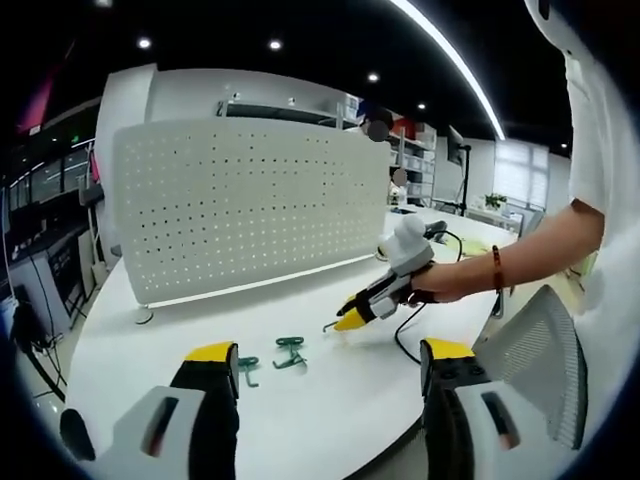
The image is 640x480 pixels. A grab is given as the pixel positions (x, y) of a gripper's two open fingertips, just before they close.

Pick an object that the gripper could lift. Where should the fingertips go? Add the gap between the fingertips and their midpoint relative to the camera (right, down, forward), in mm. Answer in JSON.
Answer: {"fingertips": [[286, 336], [298, 372]], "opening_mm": 79, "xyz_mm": [-52, 164, 288]}

